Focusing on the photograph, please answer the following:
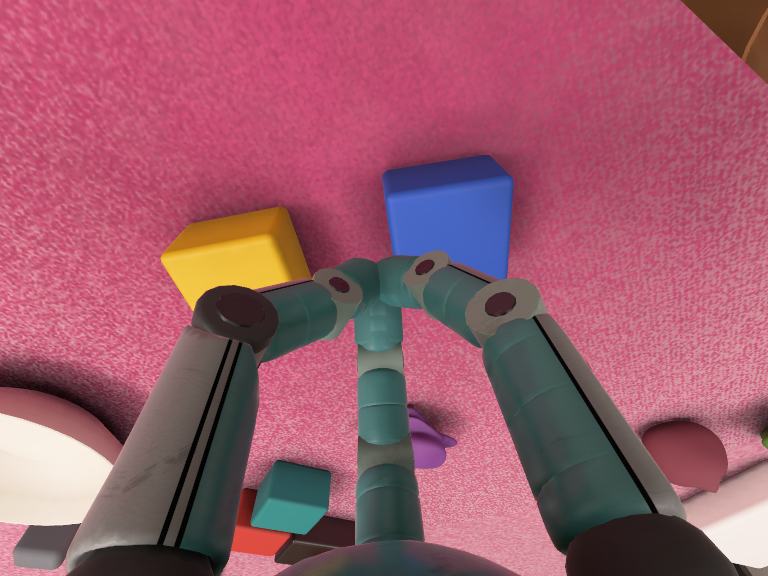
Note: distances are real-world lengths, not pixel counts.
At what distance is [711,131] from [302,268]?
1.158 ft

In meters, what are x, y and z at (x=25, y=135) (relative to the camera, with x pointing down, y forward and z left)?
(-0.113, 0.267, 0.266)

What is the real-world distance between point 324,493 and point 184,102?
513mm

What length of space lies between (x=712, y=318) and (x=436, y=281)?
472 millimetres

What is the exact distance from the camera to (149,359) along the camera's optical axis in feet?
1.331

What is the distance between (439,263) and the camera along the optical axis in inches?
4.30

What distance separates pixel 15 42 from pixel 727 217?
1.891 ft

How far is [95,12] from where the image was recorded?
0.749 feet

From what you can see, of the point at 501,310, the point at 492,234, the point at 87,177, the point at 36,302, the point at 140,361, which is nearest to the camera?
the point at 501,310

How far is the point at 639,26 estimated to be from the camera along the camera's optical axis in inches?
9.67

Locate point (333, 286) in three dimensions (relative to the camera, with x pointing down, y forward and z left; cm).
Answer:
(0.0, 10.5, 1.5)

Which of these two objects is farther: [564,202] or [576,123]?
[564,202]

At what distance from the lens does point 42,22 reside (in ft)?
0.755

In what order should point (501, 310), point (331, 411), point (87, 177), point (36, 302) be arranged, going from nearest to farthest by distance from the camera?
point (501, 310), point (87, 177), point (36, 302), point (331, 411)

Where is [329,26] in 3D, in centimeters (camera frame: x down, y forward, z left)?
(-17.3, 23.8, 3.6)

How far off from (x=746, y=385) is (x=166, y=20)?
741 mm

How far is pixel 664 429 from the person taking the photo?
0.507 meters

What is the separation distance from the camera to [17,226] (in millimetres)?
308

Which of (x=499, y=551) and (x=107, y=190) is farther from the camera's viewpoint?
(x=499, y=551)

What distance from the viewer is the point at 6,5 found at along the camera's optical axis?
0.737 feet

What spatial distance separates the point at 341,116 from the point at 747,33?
2.808 ft

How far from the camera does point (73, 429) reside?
383 mm
